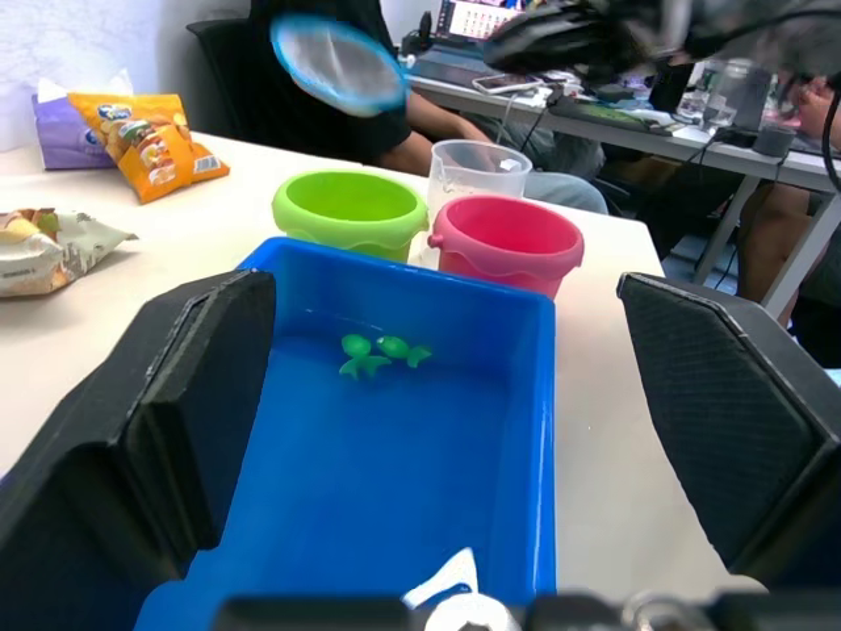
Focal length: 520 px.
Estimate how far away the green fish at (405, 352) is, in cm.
35.4
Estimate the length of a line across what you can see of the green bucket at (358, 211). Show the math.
Real size: about 11.5 cm
Edge pixels: (276, 193), (427, 227)
Size in the image = sqrt((427 - 276)^2 + (227 - 193)^2) = 155 px
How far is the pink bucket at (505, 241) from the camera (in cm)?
37.5
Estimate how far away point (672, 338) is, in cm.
8.3
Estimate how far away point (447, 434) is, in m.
0.31
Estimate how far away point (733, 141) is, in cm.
111.9
